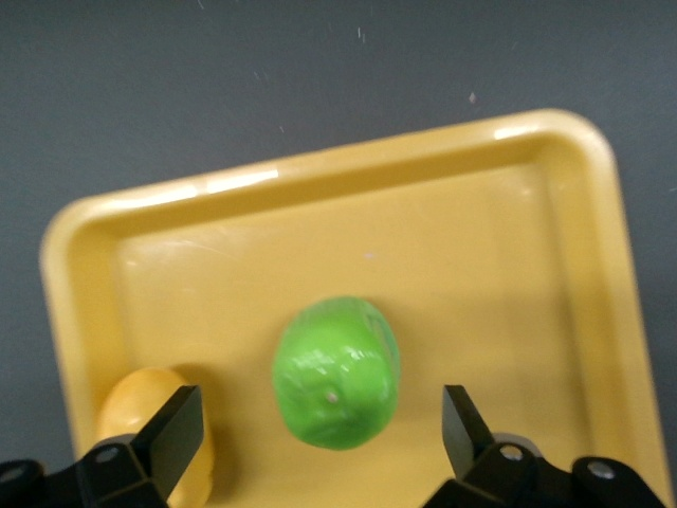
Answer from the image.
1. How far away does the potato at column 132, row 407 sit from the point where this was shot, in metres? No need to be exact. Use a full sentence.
The z-distance from the camera to the potato at column 132, row 407 is 0.21 m.
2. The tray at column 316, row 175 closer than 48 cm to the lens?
Yep
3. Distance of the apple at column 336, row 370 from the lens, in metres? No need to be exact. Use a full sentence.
In this image, the depth of the apple at column 336, row 370 is roughly 0.17 m.
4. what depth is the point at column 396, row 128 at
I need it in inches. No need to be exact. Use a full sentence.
The range from the camera to the point at column 396, row 128 is 10 in.
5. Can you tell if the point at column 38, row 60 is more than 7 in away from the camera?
Yep
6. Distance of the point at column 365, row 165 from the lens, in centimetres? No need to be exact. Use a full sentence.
The range from the camera to the point at column 365, row 165 is 22 cm.
